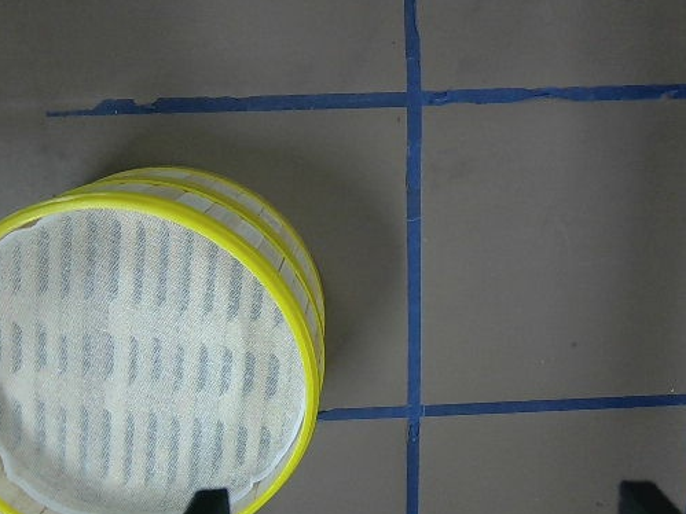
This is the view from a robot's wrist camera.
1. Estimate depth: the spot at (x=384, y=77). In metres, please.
It's 0.432 metres away.
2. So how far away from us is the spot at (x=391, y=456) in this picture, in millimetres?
506 millimetres.
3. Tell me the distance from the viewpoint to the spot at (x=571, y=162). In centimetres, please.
Estimated at 44.6 centimetres.
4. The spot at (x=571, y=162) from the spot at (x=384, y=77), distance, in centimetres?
About 14.4 centimetres apart.
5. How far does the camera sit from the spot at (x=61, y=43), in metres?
0.428 metres.
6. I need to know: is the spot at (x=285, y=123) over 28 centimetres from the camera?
Yes.
